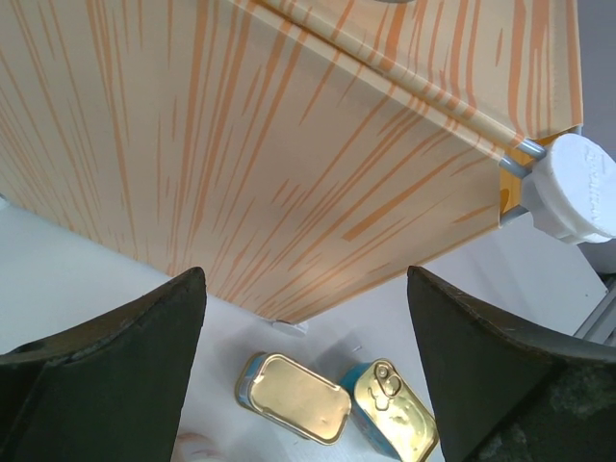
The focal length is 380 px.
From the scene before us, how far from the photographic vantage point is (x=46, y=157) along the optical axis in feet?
0.748

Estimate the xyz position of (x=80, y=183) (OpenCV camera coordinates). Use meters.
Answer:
(-0.152, -0.032, 0.245)

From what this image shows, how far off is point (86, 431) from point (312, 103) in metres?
0.106

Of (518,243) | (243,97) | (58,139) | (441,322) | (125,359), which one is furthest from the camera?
(518,243)

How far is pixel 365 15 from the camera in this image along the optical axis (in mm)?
111

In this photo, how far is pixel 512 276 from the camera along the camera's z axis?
548 mm

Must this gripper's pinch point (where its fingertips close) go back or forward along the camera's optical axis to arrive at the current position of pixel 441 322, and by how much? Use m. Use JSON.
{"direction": "back", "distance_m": 0.039}

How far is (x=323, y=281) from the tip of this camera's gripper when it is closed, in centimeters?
10.4

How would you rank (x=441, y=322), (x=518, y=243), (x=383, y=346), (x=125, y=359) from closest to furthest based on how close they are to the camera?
1. (x=125, y=359)
2. (x=441, y=322)
3. (x=383, y=346)
4. (x=518, y=243)

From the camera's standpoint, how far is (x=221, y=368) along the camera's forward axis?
14.17 inches

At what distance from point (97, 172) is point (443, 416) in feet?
0.723

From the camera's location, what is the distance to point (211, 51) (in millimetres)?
119

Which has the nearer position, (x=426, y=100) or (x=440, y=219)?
(x=426, y=100)

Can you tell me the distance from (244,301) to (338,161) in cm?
24.1

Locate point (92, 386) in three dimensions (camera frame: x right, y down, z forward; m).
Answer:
(-0.043, 0.030, 0.073)

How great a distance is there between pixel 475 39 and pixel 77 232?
1.164 feet

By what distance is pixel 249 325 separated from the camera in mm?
384

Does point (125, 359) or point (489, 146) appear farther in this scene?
point (489, 146)

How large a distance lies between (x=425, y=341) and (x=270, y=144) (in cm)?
9.3

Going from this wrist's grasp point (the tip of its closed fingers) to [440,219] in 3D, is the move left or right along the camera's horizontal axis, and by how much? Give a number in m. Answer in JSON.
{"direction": "right", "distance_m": 0.056}

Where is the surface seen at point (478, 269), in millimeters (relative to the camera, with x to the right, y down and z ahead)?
(237, 54, 527)

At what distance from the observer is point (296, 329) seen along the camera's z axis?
37.2 centimetres

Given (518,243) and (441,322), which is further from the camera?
(518,243)

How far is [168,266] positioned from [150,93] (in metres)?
0.217

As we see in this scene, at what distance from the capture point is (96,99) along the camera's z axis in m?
0.162

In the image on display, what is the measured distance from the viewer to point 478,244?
1.784ft

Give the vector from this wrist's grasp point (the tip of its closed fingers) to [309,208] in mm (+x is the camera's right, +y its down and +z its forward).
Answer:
(2, -30, 31)
